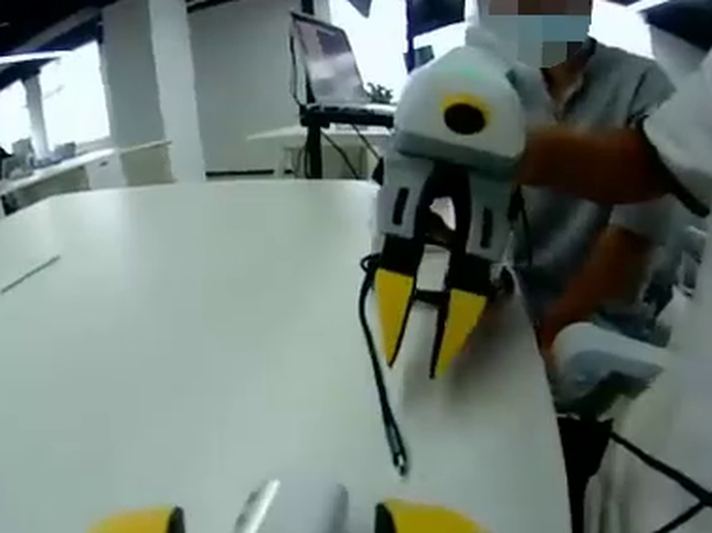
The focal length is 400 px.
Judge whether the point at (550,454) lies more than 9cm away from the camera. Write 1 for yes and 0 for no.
1
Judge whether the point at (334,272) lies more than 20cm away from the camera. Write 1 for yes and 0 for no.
1
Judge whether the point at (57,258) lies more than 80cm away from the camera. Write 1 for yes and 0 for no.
0
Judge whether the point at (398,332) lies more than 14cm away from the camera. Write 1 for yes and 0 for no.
1
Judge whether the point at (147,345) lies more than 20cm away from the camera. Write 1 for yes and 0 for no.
1
